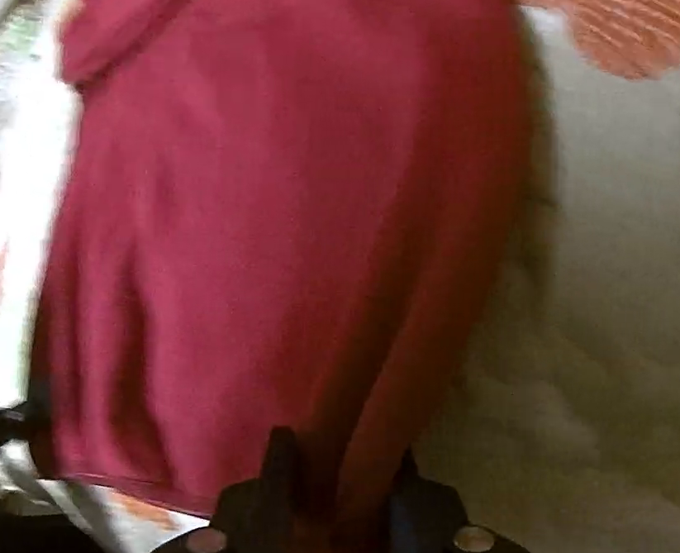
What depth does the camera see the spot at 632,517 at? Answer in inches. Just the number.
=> 4.2
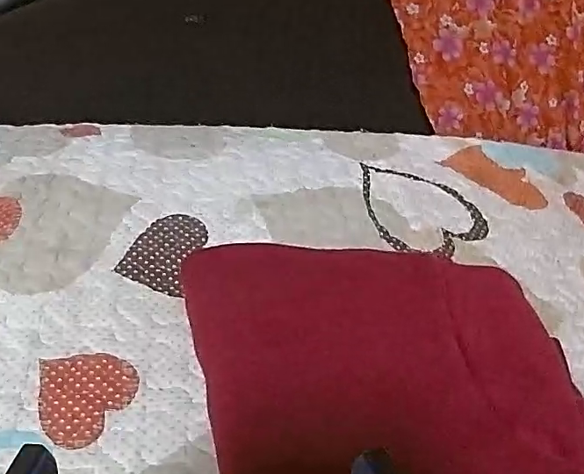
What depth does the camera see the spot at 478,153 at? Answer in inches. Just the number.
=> 21.6
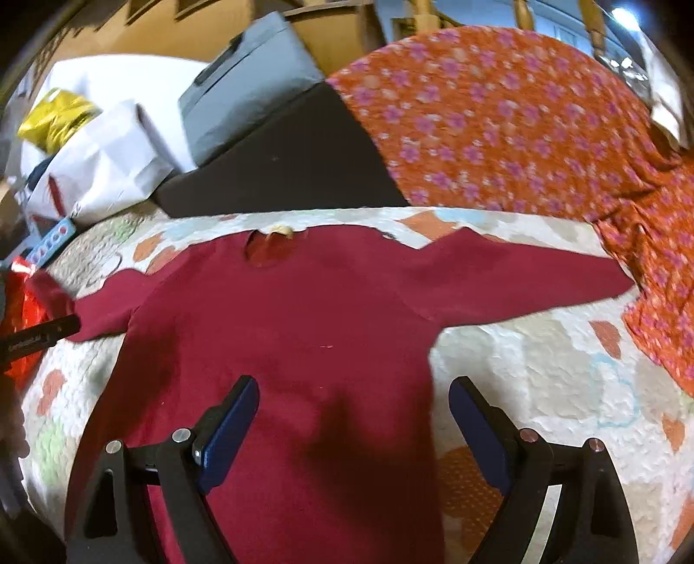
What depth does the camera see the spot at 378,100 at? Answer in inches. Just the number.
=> 13.8
